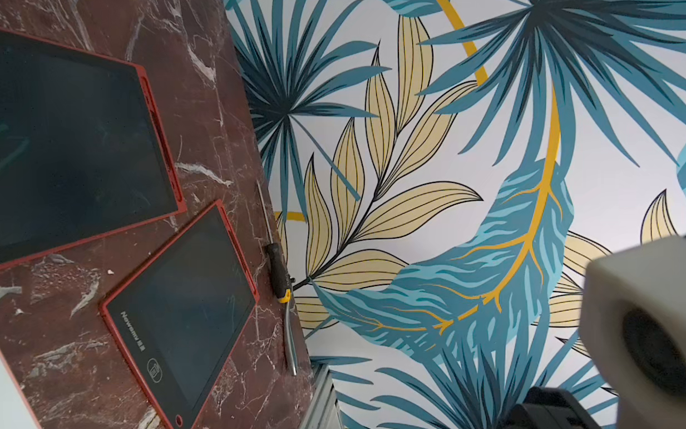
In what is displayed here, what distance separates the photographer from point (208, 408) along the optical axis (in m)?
0.36

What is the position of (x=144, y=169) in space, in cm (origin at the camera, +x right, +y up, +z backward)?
(-19.1, 4.0, -33.9)

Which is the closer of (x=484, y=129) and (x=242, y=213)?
(x=242, y=213)

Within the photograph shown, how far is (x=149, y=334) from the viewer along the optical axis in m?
0.30

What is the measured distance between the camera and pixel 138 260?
311 mm

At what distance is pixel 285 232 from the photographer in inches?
28.41

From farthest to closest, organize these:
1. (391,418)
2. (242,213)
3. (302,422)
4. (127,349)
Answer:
(391,418) > (302,422) > (242,213) > (127,349)

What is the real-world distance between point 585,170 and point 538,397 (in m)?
0.56

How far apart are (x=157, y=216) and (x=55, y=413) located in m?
0.18

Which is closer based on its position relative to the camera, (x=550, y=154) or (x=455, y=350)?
(x=550, y=154)

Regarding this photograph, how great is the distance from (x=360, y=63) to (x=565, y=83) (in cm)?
30.7

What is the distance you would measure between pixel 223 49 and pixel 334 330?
1.673 feet

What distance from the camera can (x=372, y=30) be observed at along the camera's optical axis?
650 millimetres

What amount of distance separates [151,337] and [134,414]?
0.06 m

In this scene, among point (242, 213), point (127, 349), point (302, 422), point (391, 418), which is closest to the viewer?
point (127, 349)

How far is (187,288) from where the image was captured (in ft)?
1.19

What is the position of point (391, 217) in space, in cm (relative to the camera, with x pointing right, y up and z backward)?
(8.2, -0.6, -67.8)

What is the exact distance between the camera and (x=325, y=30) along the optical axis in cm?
66.3

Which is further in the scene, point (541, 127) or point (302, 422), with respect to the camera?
point (541, 127)

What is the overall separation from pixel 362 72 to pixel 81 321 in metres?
0.56

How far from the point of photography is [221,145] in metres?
0.51

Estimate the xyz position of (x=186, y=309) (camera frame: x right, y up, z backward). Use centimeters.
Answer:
(-15.7, -8.9, -35.3)

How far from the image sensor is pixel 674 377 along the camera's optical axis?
82 millimetres
